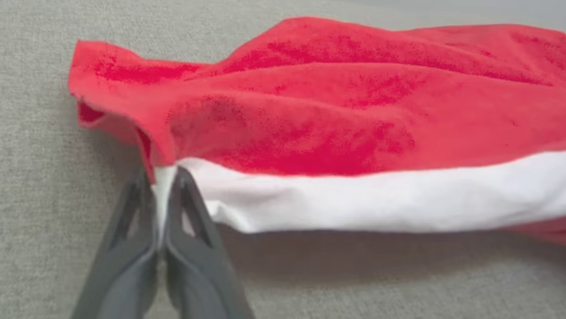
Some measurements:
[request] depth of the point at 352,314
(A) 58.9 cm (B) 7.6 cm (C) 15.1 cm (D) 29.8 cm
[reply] (C)
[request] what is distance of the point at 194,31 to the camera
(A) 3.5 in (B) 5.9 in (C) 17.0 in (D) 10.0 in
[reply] (D)
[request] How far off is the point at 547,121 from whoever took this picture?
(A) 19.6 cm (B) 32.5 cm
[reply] (A)
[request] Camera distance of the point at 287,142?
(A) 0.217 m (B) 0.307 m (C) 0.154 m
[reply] (C)
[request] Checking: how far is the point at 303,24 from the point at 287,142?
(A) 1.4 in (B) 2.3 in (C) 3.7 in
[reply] (C)
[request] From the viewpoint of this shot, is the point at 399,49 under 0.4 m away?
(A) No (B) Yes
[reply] (B)
